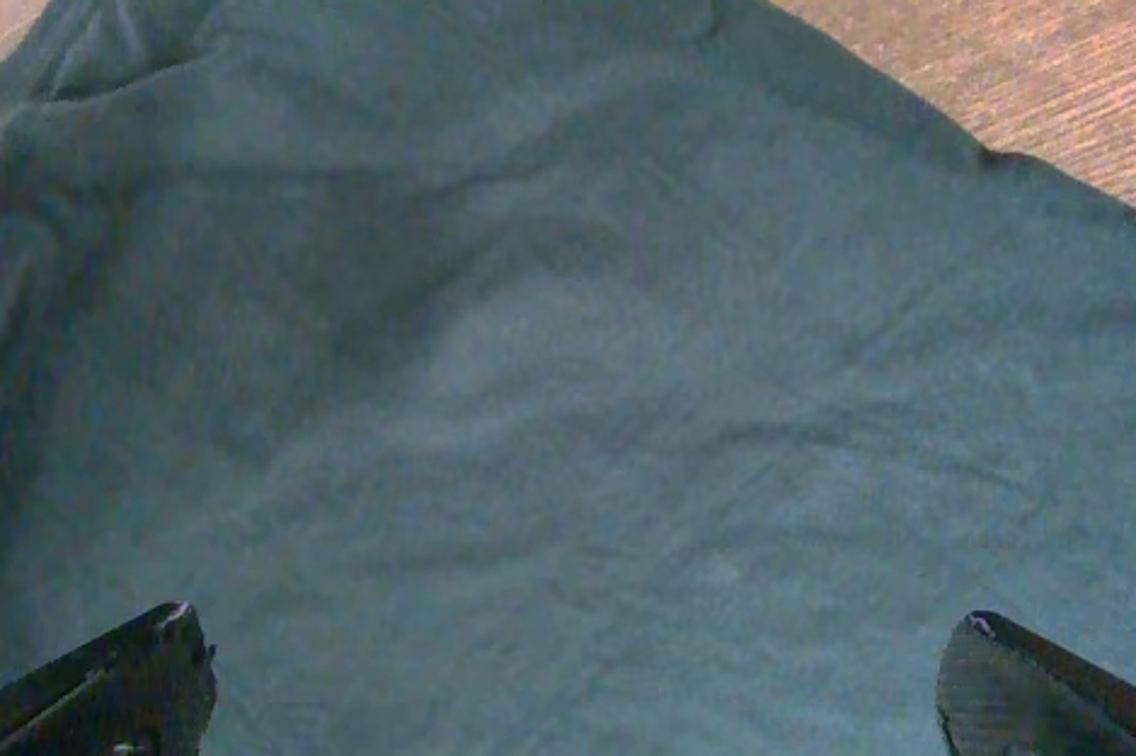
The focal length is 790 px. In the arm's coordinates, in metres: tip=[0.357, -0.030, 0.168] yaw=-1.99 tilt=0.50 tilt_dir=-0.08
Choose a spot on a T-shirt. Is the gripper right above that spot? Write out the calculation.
T-shirt: pixel (439, 311)
Spot straight below the gripper: (670, 485)
Error right in the picture ≈ -0.083 m
Error up in the picture ≈ 0.061 m
Picture right, in the arm's axes = (cos(yaw), sin(yaw)) = (cos(-1.99), sin(-1.99)) = (-0.407, -0.913)
Picture up, in the arm's axes = (-sin(yaw), cos(yaw)) = (0.913, -0.407)
Move = error right × picture right + error up × picture up = -0.083 × (-0.407, -0.913) + 0.061 × (0.913, -0.407) = (0.089, 0.051) m
Target = tip + move = (0.357, -0.030) + (0.089, 0.051) = (0.446, 0.021) m
Length of the move = √(0.089² + 0.051²) = 0.103 m
Lined up (within 0.02 m)? 0.103 ≥ 0.02, so no
